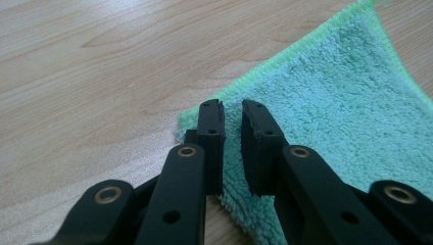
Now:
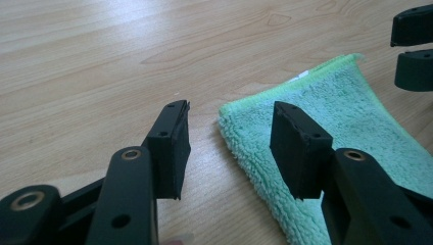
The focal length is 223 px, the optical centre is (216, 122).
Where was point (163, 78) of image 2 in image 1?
[114, 64]
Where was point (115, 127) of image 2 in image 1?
[48, 138]
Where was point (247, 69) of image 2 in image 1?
[227, 44]
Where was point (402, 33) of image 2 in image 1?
moved
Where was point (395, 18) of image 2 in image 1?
moved
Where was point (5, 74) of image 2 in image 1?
out of view
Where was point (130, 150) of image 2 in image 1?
on the gripper
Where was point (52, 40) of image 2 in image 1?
out of view
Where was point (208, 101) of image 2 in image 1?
[175, 92]
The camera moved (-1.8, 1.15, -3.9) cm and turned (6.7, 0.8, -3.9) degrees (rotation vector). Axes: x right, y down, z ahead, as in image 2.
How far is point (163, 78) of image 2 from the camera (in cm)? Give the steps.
Same point in image 1: (114, 64)
Lens distortion: small
With the camera's turn undone = (114, 64) rotated by (-6.7, -0.8, 3.9) degrees = (116, 84)
Parallax in x = 116 − 163 = -47 px
Pixels from centre = 116 − 216 = -100 px
Depth = (focal length × move right − pixels from centre × move ahead) / parallax = (223 × (-1.8) − (-100) × (-3.9)) / (-47) = (-401.4 − 390) / (-47) = -791.4 / (-47) = 16.8 cm
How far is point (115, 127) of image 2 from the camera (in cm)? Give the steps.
Same point in image 1: (48, 138)
Lens distortion: small
With the camera's turn undone = (48, 138) rotated by (-6.7, -0.8, 3.9) degrees = (39, 153)
Parallax in x = 39 − 115 = -76 px
Pixels from centre = 39 − 216 = -177 px
Depth = (focal length × move right − pixels from centre × move ahead) / parallax = (223 × (-1.8) − (-177) × (-3.9)) / (-76) = (-401.4 − 690.3) / (-76) = -1091.7 / (-76) = 14.4 cm
